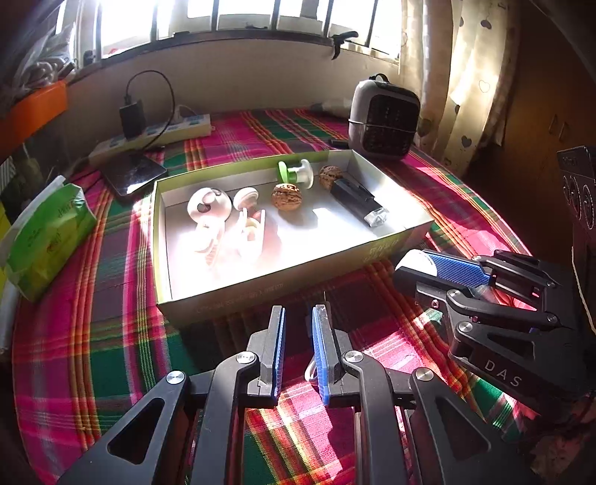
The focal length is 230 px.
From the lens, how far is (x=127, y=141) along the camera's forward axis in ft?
0.96

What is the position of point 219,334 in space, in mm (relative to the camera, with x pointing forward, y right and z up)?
(143, -54, -55)

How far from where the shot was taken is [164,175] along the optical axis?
0.819 feet

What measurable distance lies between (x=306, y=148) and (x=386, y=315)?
278 mm

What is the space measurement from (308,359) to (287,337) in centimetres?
2.1

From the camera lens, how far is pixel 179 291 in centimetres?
15.5

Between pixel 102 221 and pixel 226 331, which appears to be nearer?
pixel 226 331

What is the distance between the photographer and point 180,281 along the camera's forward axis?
161 mm

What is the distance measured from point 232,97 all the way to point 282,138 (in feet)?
0.74

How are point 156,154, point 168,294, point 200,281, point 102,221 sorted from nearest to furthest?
point 168,294 < point 200,281 < point 102,221 < point 156,154

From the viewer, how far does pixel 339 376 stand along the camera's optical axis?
73 mm

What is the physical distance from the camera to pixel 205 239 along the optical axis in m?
0.17

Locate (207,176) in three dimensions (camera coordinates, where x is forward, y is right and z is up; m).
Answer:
(0.215, -0.094, 0.080)

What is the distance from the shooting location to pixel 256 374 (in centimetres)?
7.5

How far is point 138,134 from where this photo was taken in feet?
1.01

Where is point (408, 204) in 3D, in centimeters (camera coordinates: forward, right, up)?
(22.0, 11.6, 5.2)

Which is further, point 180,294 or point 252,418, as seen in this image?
point 180,294

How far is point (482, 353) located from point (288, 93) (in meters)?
0.62

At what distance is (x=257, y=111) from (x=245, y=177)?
351 millimetres

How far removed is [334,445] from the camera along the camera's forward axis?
0.10 m

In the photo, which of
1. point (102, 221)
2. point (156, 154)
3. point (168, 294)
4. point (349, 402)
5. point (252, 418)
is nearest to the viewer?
point (349, 402)

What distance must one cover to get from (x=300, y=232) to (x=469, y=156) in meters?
0.92
